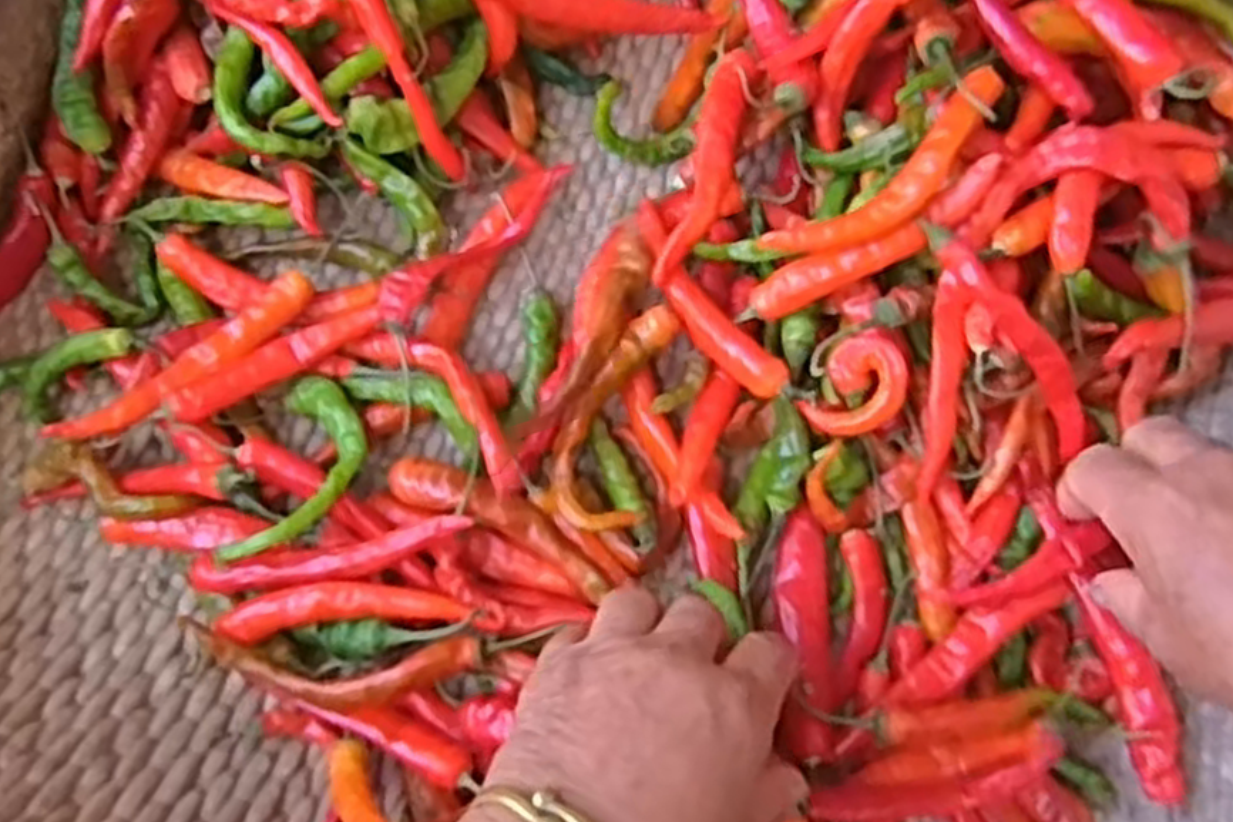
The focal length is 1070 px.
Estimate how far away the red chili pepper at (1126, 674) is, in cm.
37.3
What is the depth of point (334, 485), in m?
0.405
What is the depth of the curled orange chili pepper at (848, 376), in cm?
39.8
